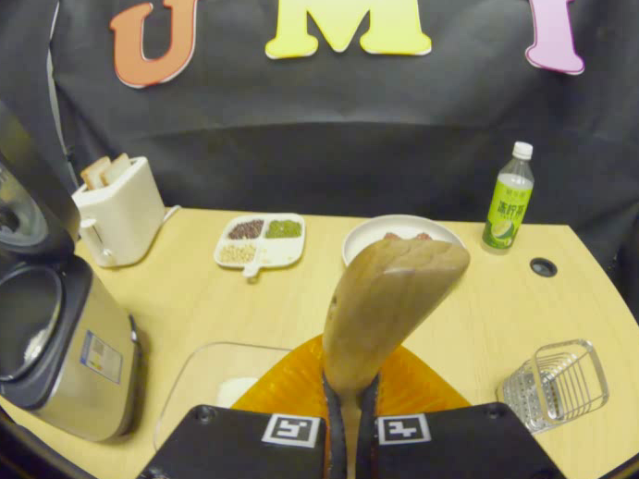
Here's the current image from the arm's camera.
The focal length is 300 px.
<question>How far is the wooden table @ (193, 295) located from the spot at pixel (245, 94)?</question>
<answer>482 mm</answer>
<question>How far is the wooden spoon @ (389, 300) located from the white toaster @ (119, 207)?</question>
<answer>512 mm</answer>
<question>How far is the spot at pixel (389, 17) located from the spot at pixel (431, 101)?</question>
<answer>234 mm</answer>
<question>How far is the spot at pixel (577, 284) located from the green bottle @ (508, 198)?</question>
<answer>220 mm</answer>
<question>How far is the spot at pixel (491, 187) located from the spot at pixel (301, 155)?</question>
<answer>461 mm</answer>
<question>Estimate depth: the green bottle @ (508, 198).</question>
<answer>396 mm</answer>
